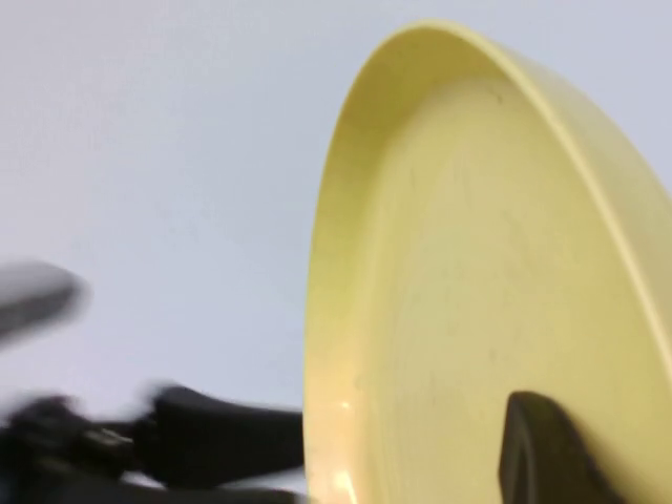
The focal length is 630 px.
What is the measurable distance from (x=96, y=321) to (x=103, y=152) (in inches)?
6.45

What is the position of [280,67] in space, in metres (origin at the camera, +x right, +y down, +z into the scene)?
(-0.039, -0.164, 0.544)

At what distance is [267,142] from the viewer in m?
0.560

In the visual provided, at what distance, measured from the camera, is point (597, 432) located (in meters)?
0.098

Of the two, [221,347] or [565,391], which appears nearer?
[565,391]

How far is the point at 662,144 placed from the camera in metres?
0.439

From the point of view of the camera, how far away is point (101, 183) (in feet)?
1.907

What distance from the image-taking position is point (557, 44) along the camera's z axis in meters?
0.462

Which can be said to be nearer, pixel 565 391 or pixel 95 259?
pixel 565 391

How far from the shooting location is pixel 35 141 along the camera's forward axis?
1.892 ft

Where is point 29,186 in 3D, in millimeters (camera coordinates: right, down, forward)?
(-273, -67, 587)

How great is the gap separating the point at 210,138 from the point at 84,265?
0.570 ft

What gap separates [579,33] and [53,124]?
0.443m

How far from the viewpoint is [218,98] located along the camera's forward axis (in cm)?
55.5

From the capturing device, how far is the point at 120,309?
611mm

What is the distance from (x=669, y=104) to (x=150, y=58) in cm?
40.9

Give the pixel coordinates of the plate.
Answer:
[473, 263]
